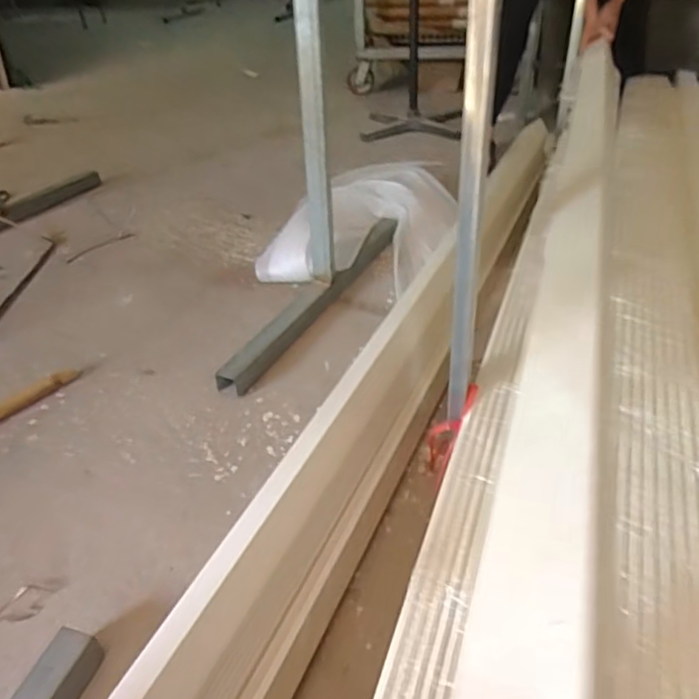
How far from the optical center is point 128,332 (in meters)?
1.316

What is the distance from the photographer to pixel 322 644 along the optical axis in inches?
30.36

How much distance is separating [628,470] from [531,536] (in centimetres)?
37.3

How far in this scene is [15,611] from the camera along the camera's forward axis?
0.836m

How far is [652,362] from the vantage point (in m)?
0.790

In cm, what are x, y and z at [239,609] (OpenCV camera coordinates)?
(-11.7, 27.7, 63.4)

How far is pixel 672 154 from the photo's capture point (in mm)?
1364

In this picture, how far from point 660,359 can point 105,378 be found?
3.307 ft

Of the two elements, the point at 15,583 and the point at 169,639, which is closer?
the point at 169,639

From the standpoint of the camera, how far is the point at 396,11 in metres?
2.571

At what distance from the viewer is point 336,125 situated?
7.423 ft

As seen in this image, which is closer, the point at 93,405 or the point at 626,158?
the point at 93,405

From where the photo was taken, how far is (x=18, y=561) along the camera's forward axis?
0.905 m

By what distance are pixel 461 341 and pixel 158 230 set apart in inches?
46.14

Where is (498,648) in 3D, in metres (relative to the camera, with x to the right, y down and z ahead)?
(0.073, 0.147, 0.291)

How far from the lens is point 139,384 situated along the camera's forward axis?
1.199m

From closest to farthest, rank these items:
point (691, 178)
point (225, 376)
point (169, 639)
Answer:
point (169, 639) < point (225, 376) < point (691, 178)

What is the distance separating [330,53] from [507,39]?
1100 mm

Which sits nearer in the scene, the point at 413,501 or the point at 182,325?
the point at 413,501

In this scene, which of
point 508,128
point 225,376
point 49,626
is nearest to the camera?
point 49,626

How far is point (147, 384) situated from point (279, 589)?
641 mm

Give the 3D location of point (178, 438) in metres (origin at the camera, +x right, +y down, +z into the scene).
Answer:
(-0.311, 0.161, 1.083)

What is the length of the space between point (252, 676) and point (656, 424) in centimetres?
54.3
